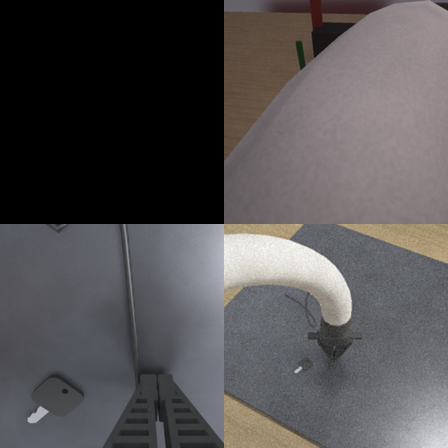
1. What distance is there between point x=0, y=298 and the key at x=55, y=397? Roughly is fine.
around 7 cm
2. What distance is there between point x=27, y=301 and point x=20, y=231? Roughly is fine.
around 3 cm
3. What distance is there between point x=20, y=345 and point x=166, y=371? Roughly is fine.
around 8 cm
